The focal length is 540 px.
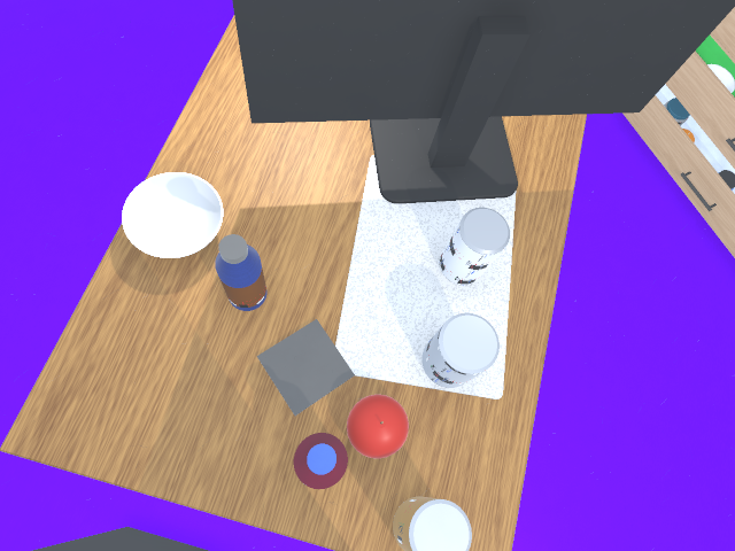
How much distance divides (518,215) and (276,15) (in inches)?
18.08

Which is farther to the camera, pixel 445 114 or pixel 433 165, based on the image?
pixel 433 165

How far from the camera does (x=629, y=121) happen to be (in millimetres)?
1828

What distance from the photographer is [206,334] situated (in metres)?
0.72

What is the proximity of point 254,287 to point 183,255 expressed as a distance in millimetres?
121

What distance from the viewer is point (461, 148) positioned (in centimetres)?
79.0

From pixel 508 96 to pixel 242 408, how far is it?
539 millimetres

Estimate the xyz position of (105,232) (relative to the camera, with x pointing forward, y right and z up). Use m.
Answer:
(1.519, -0.713, 0.117)

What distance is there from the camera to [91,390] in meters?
0.68

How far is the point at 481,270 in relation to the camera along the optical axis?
0.72m

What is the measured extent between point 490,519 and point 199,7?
1803 millimetres

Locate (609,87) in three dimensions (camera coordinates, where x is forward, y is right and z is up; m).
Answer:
(0.736, 0.335, 0.260)

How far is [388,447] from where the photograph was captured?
0.64 m

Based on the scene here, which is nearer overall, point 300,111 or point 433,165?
point 300,111

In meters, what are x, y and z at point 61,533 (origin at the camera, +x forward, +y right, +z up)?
(1.258, -0.686, -0.580)

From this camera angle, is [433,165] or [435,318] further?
[433,165]

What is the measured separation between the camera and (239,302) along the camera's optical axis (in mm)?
702

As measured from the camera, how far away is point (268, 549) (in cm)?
128.5

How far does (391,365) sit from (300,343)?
12.4 cm

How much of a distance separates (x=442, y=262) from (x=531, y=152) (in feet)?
0.88

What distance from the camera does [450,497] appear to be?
2.224ft
